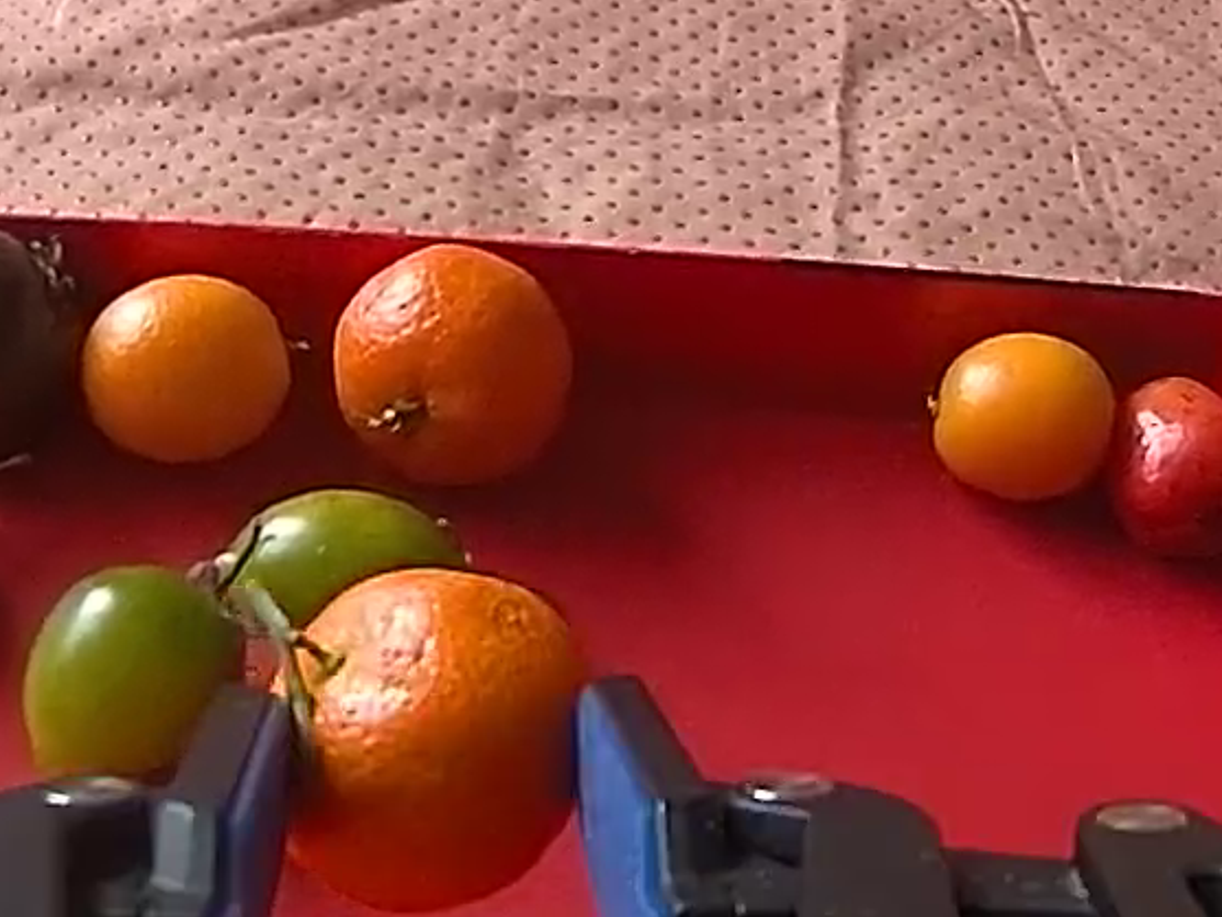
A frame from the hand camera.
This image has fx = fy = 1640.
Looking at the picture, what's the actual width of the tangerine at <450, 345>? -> 4.0 cm.
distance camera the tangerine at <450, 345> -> 26.7 cm.
